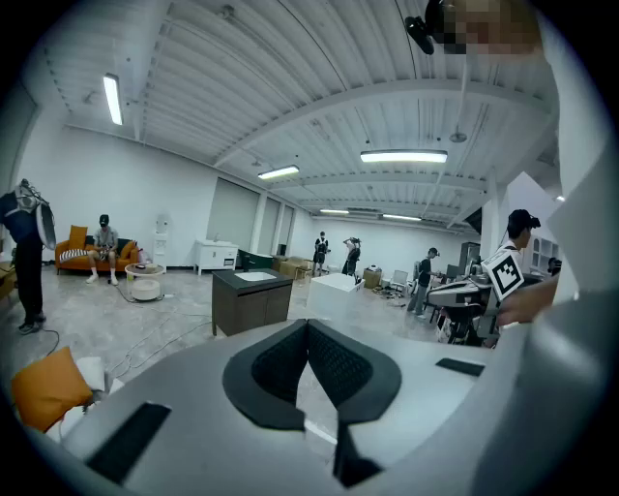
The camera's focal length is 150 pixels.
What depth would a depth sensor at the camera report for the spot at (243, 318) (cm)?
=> about 119 cm
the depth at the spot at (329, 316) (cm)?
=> about 236 cm
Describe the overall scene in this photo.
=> A wide fisheye view shows a large, bright indoor room with white walls, a ribbed white ceiling and a shiny grey floor. Several people are spread around the room, most standing and one sitting on an orange sofa, among cabinets, boxes and other equipment. Black and grey gripper parts fill the foreground.
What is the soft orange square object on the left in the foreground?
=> A cushion
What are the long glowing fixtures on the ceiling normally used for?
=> Lighting the room
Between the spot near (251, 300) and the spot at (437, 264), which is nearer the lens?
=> the spot near (251, 300)
